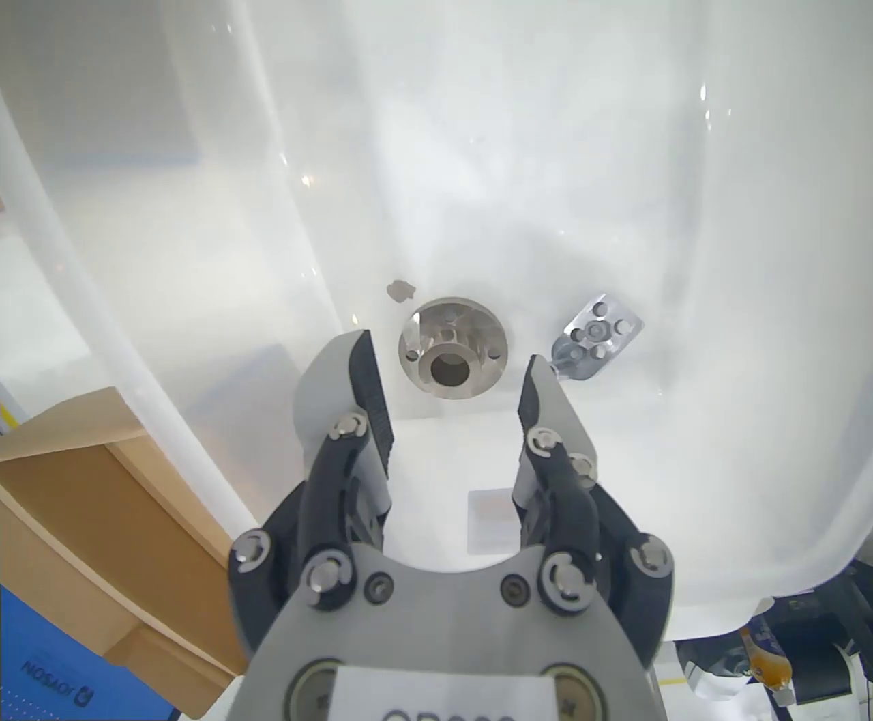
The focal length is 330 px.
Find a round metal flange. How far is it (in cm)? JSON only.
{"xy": [453, 349], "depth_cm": 14.8}
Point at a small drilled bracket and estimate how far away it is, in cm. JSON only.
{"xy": [595, 336], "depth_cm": 15.4}
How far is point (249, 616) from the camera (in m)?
0.061
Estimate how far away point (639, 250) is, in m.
0.135
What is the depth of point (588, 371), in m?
0.162
